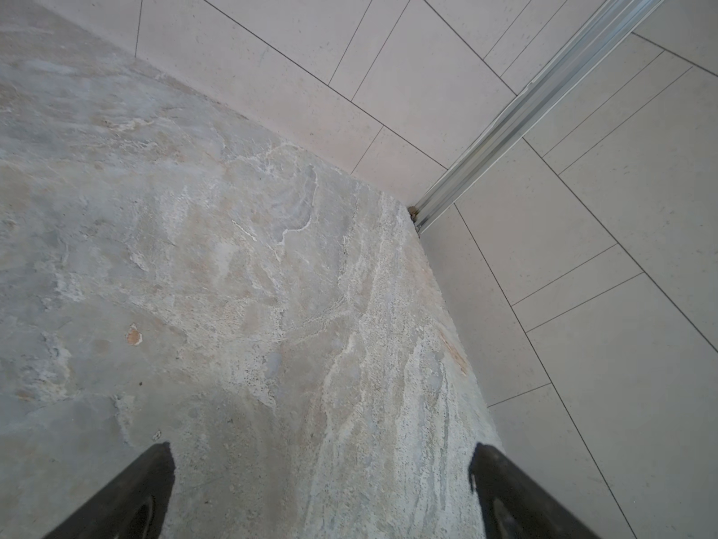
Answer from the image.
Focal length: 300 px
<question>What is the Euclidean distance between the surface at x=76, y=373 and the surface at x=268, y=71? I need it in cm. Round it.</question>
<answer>around 37 centimeters</answer>
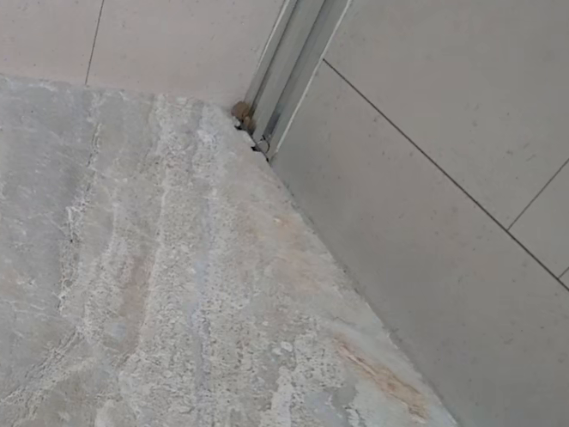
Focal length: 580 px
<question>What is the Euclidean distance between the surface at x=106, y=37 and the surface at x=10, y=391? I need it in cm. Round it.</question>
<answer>around 30 centimeters</answer>
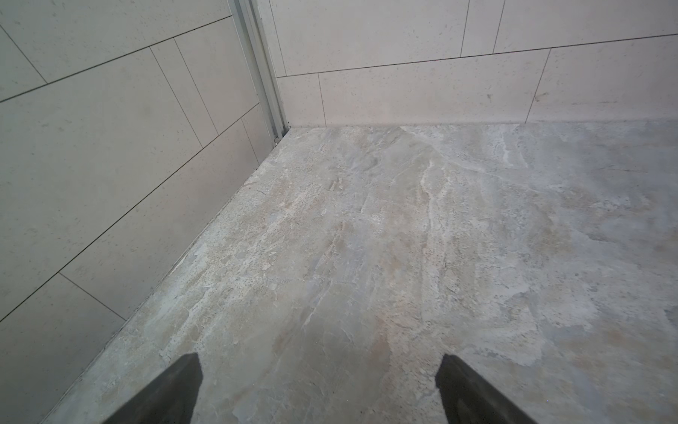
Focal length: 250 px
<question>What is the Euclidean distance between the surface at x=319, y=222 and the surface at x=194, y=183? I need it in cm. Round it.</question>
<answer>around 18 centimeters</answer>
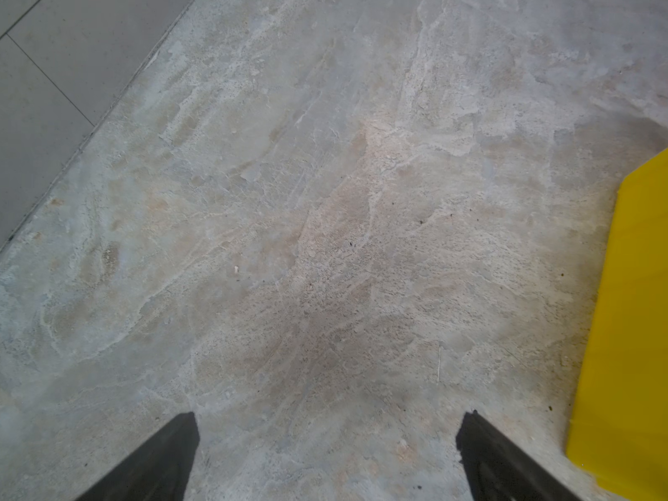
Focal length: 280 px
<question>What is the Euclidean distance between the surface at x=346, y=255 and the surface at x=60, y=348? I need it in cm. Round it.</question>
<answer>around 20 centimeters</answer>
